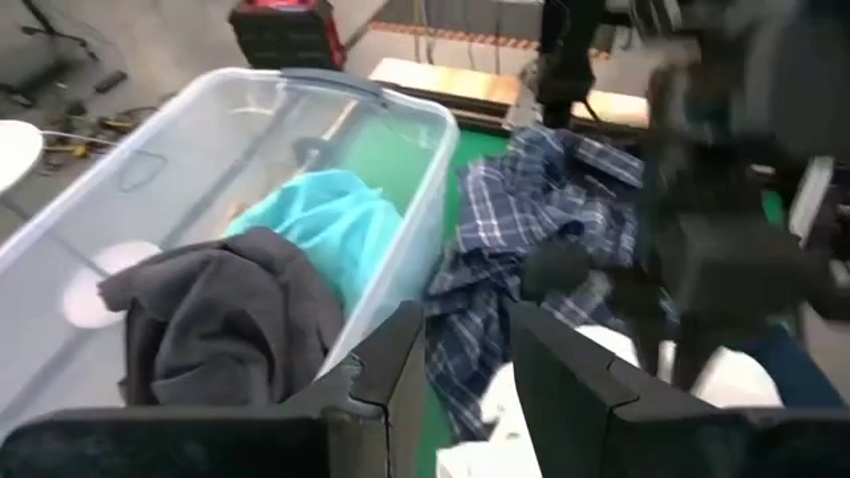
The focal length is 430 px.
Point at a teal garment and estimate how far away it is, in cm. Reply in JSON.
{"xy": [332, 214], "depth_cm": 47.5}
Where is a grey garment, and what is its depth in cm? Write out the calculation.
Position in the image: (229, 300)
Opposite edges: (125, 348), (336, 299)
Apparent size = √((336 − 125)² + (348 − 299)²) = 217 px
Actual size ≈ 18.6 cm
Distance = focal length × actual size ÷ apparent size = 430 × 18.6 ÷ 217 = 36.9 cm
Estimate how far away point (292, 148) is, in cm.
55.3
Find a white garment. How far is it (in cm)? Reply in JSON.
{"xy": [736, 384], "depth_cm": 38.2}
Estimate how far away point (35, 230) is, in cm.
38.8
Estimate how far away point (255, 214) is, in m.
0.48
